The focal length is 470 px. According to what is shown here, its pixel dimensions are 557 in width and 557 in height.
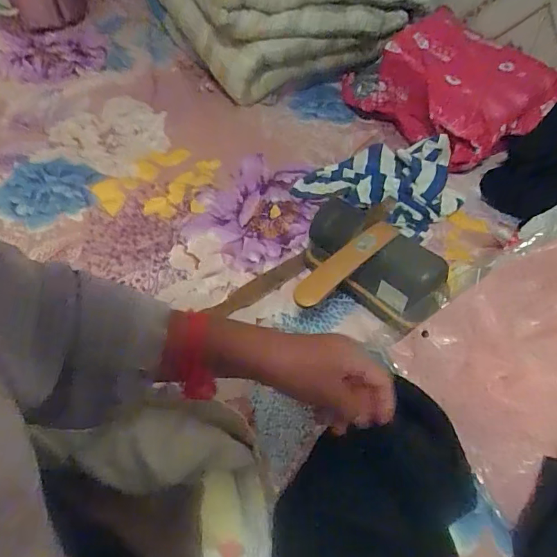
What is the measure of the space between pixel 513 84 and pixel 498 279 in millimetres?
519

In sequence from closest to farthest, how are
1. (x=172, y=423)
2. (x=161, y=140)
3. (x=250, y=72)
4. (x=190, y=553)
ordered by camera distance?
(x=190, y=553), (x=172, y=423), (x=161, y=140), (x=250, y=72)

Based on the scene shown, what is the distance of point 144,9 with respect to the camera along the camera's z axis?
1.242m

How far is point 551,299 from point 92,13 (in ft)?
4.322

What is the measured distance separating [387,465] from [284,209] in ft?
1.377

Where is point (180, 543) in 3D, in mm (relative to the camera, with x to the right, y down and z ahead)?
(-85, 230, 405)

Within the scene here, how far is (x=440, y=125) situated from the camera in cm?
79.0

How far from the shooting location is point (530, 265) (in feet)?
1.453

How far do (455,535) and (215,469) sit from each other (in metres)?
0.232

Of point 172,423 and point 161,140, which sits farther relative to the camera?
point 161,140

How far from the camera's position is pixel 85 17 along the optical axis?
1263 mm

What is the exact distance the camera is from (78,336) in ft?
1.073

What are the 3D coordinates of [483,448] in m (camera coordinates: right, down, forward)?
(0.198, 0.164, 0.450)

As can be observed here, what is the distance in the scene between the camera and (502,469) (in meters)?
0.438

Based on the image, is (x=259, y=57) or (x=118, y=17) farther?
(x=118, y=17)

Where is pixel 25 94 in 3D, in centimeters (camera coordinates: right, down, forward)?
(-54.7, -39.7, 102.5)

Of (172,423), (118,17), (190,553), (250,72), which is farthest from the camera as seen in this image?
(118,17)

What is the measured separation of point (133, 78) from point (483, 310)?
910 millimetres

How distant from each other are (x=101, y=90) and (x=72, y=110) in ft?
0.272

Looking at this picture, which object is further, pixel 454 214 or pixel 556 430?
pixel 454 214

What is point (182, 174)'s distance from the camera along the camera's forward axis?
791mm

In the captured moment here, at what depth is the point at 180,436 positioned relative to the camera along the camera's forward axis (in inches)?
17.50

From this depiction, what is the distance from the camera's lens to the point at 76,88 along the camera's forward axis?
1.049 metres
